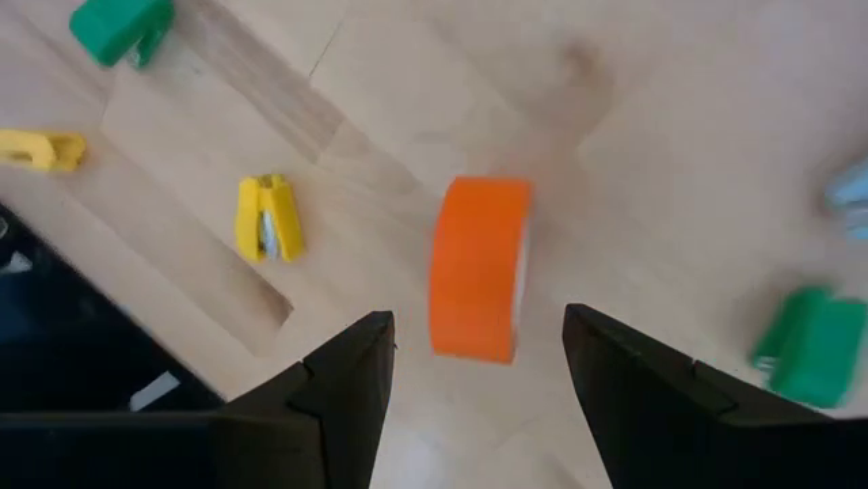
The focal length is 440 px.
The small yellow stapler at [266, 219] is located 12 cm from the end effector's fingertips.
